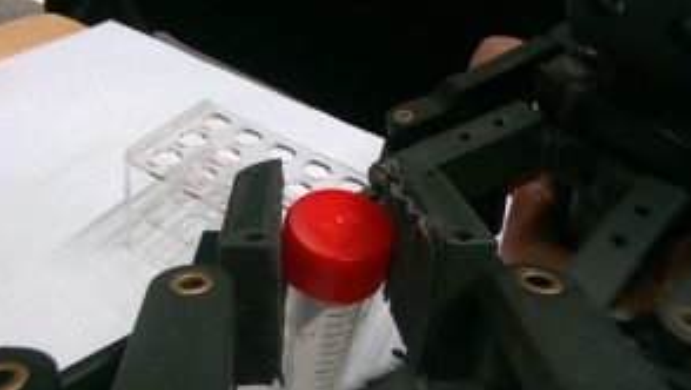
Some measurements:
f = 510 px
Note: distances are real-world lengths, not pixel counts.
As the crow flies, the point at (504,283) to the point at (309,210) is 0.036 meters.
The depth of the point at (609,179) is 0.136 meters.
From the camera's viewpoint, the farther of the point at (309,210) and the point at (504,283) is the point at (309,210).
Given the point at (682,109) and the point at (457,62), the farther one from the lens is the point at (457,62).
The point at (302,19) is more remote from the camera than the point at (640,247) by 0.933 meters.
